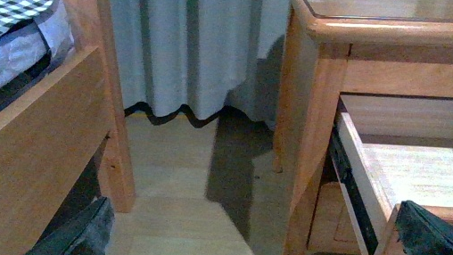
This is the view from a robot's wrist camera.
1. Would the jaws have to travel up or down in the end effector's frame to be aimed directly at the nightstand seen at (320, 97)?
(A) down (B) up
A
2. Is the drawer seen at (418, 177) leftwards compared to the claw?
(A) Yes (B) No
B
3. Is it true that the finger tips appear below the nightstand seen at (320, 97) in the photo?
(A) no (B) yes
B
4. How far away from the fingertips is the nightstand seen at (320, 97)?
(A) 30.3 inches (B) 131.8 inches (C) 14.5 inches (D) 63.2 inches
C
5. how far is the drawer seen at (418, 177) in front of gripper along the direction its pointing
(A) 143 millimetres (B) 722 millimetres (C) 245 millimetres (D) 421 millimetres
C
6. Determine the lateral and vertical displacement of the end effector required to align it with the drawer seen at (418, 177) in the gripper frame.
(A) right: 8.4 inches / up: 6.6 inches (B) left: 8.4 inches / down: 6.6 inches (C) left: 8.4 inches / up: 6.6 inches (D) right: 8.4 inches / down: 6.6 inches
D
